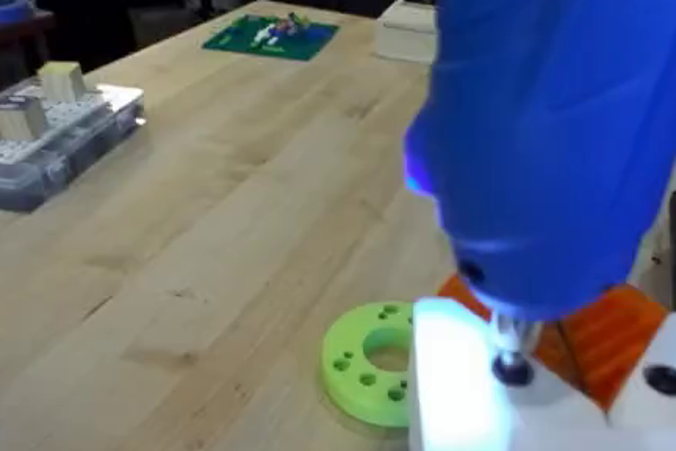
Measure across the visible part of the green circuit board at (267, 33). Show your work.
Physical size ≈ 16.1 cm
Endpoints: (224, 28), (329, 41)
Size in the image = √((329 − 224)² + (41 − 28)²) = 106 px
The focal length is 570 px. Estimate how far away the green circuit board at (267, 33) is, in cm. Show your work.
Depth = focal length × physical size / size in the image = 570 × 16.1 / 106 = 86.6 cm
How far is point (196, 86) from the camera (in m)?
0.687
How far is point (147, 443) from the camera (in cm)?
31.4
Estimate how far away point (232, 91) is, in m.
0.681
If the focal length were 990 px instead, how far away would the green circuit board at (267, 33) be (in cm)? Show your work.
Depth = focal length × physical size / size in the image = 990 × 16.1 / 106 = 150.4 cm
